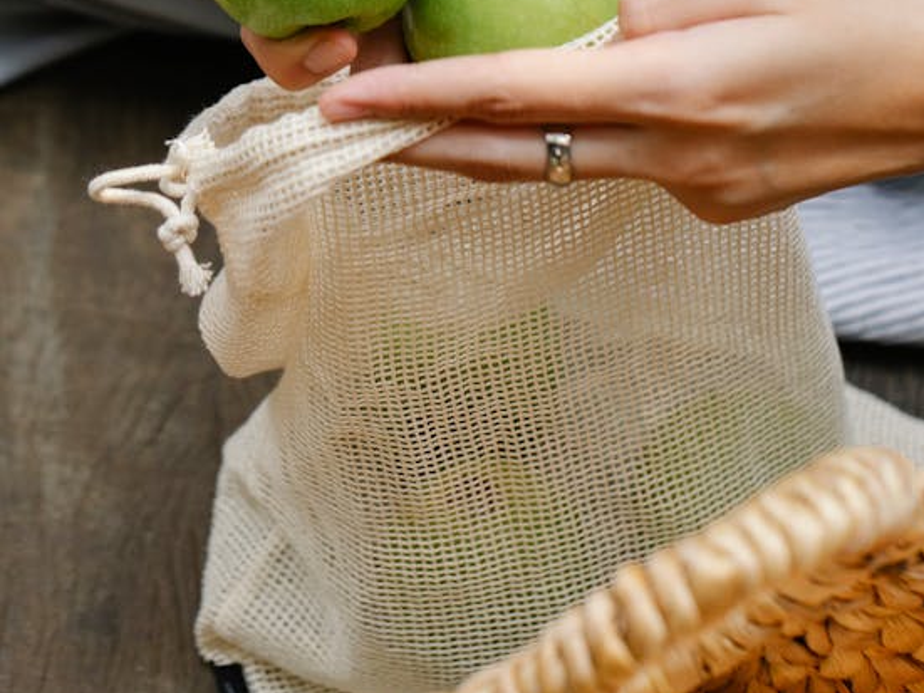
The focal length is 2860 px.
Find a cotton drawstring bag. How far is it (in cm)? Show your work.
Pixel: (467, 391)
Endpoints: (257, 408), (839, 369)
Apparent size = sqrt((839 - 257)^2 + (408 - 369)^2) = 583 px
Real size: about 18.5 cm
Distance = focal length * real size / apparent size = 2860 * 18.5 / 583 = 90.8 cm
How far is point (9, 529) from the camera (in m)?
1.07
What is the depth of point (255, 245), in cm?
85.7
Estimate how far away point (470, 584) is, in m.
0.92
